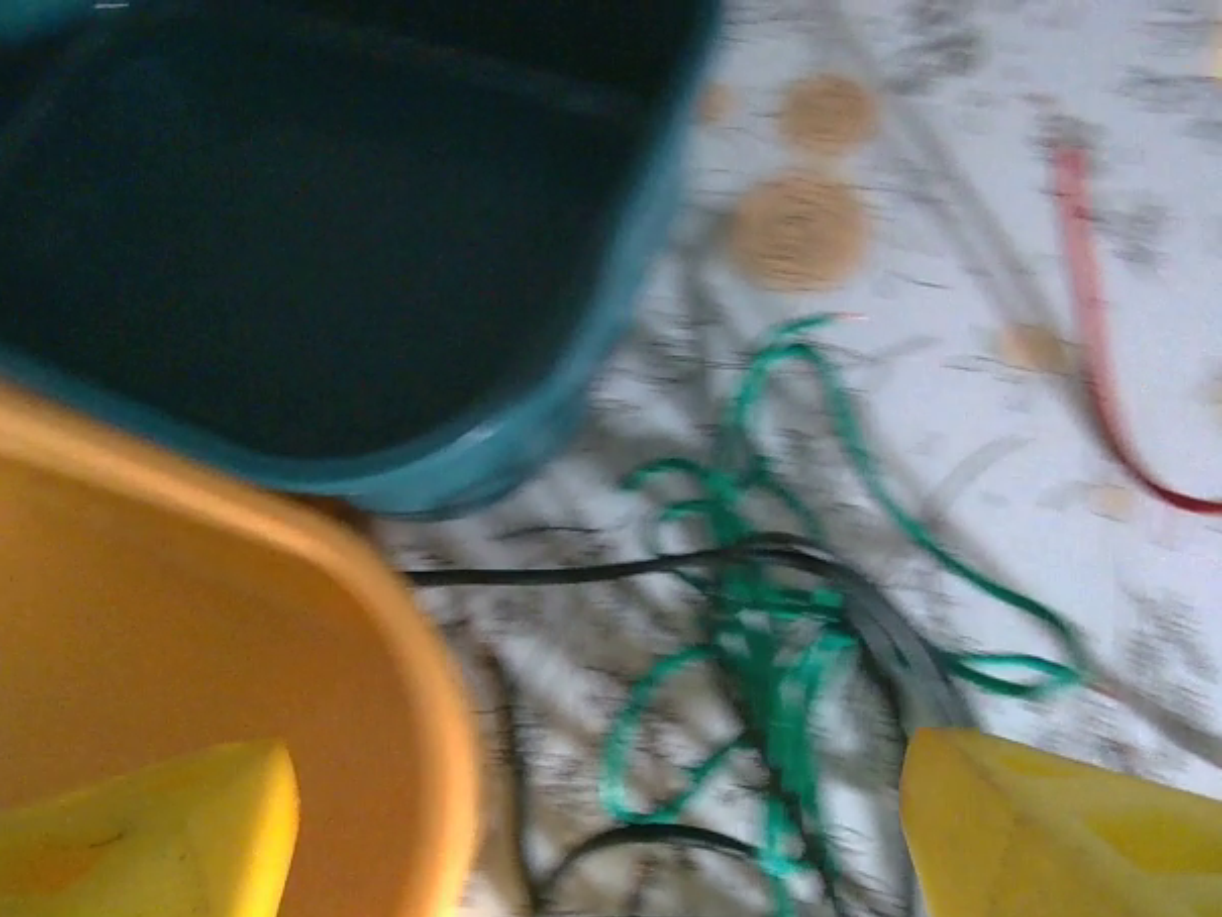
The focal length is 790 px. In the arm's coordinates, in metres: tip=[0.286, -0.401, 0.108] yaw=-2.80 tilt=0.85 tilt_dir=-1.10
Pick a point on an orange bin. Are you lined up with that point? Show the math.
Orange bin: pixel (138, 610)
Going straight down, the gripper lands at: (652, 786)
Gap right in the picture ≈ -0.130 m
Gap up in the picture ≈ 0.044 m
Picture right, in the arm's axes = (cos(yaw), sin(yaw)) = (cos(-2.80), sin(-2.80)) = (-0.942, -0.335)
Picture up, in the arm's axes = (-sin(yaw), cos(yaw)) = (0.335, -0.942)
Move = gap right × picture right + gap up × picture up = -0.130 × (-0.942, -0.335) + 0.044 × (0.335, -0.942) = (0.137, 0.002) m
New position = tip + move = (0.286, -0.401) + (0.137, 0.002) = (0.423, -0.399) m
Length of the move = √(0.137² + 0.002²) = 0.137 m
Lined up (within 0.02 m)? 0.137 ≥ 0.02, so no
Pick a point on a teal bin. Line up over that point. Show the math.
Teal bin: pixel (322, 243)
Going straight down, the gripper lands at: (652, 786)
Gap right in the picture ≈ -0.090 m
Gap up in the picture ≈ 0.151 m
Picture right, in the arm's axes = (cos(yaw), sin(yaw)) = (cos(-2.80), sin(-2.80)) = (-0.942, -0.335)
Picture up, in the arm's axes = (-sin(yaw), cos(yaw)) = (0.335, -0.942)
Move = gap right × picture right + gap up × picture up = -0.090 × (-0.942, -0.335) + 0.151 × (0.335, -0.942) = (0.135, -0.112) m
New position = tip + move = (0.286, -0.401) + (0.135, -0.112) = (0.421, -0.513) m
Length of the move = √(0.135² + (-0.112)²) = 0.175 m
Lined up to begin with (within 0.02 m)? 0.175 ≥ 0.02, so no
